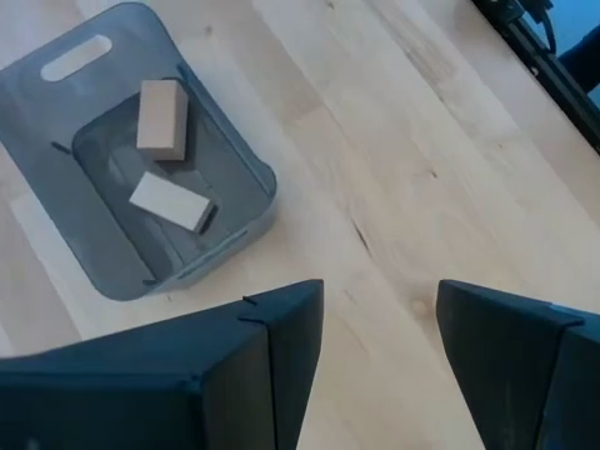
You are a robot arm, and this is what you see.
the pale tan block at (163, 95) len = 6.7 cm
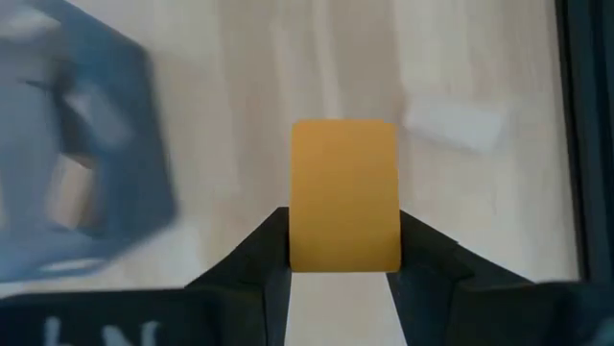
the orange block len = 4.3 cm
